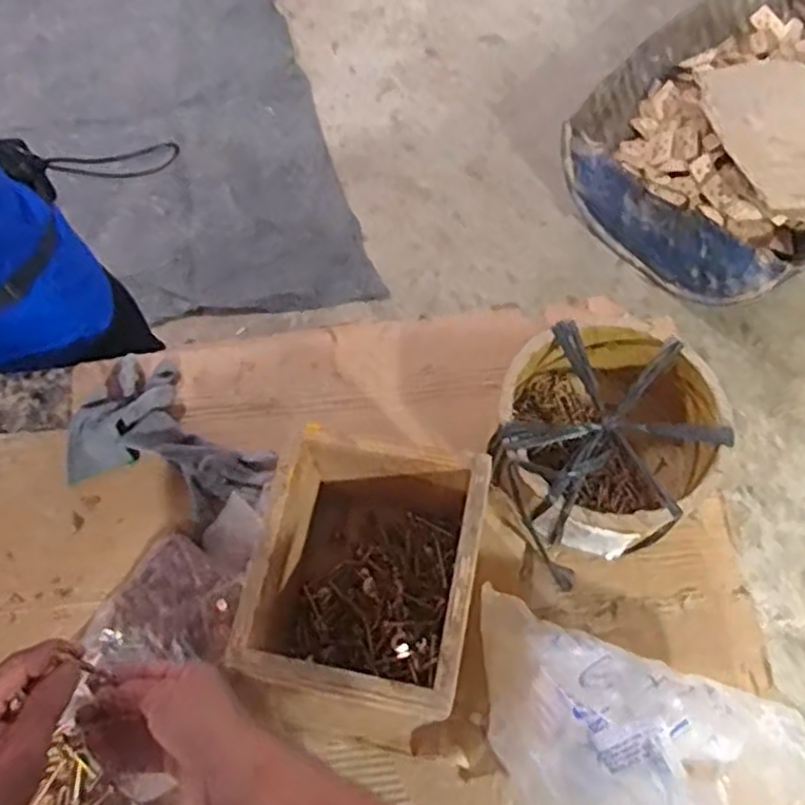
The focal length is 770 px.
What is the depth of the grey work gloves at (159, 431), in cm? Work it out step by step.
Edges: (106, 379), (257, 503)
Actual size ~ 21.0 cm
Apparent size = sqrt((257 - 106)**2 + (503 - 379)**2) = 195 px
Distance = focal length * actual size / apparent size = 770 * 21.0 / 195 = 82.9 cm
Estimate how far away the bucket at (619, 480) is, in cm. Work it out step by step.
Edges: (509, 496), (710, 378)
Actual size ~ 23.4 cm
Apparent size = sqrt((710 - 509)**2 + (496 - 378)**2) = 233 px
Distance = focal length * actual size / apparent size = 770 * 23.4 / 233 = 77.3 cm
